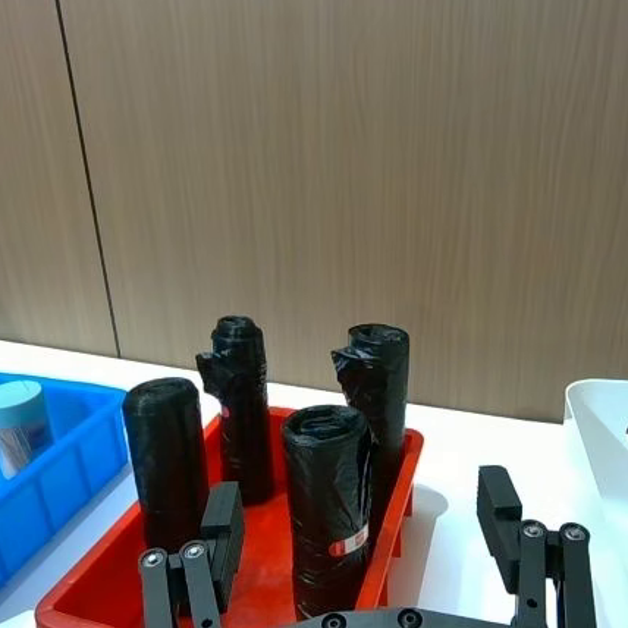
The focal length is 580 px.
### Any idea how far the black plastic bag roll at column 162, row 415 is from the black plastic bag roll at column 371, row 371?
146 mm

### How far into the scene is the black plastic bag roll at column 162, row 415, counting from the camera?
333 mm

